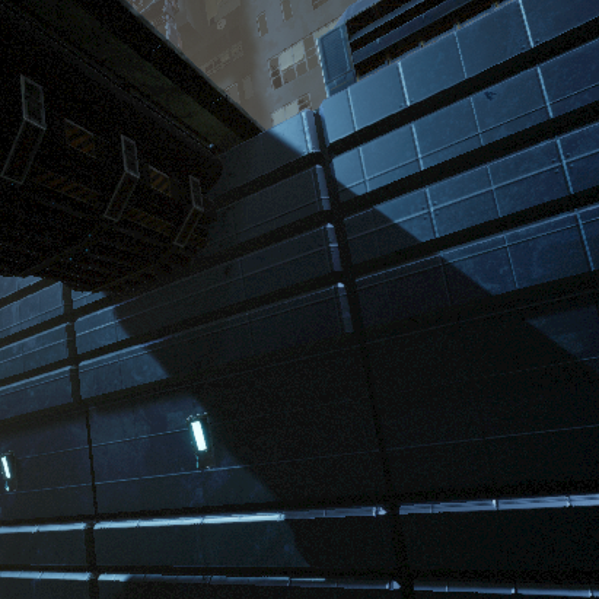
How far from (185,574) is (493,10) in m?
9.59

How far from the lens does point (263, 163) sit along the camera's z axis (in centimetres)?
778

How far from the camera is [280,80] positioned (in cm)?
2622

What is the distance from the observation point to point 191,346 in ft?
25.8

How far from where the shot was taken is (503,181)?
6.06 metres

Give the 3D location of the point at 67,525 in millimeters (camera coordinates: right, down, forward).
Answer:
(-4692, 4574, 8677)

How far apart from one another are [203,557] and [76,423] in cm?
408

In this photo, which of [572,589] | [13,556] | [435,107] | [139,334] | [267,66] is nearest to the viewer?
[572,589]

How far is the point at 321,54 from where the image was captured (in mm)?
8130

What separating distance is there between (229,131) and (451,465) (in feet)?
20.2

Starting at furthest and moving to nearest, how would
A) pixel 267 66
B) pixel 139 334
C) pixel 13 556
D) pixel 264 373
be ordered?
pixel 267 66 > pixel 13 556 > pixel 139 334 > pixel 264 373

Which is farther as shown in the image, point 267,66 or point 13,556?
point 267,66

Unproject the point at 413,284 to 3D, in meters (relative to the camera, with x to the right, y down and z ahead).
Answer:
(1.48, -0.15, 6.33)

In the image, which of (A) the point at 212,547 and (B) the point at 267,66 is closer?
(A) the point at 212,547

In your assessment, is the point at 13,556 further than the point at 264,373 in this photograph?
Yes

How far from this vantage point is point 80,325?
9.25 m

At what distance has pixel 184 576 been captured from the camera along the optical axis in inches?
286

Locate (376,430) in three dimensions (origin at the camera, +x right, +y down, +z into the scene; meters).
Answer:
(1.08, 1.87, 6.46)

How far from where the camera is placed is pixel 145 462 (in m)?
8.20

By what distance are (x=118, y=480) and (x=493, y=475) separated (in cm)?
662

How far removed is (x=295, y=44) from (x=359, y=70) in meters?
20.5

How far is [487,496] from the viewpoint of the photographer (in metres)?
5.79

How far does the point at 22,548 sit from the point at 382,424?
27.6ft
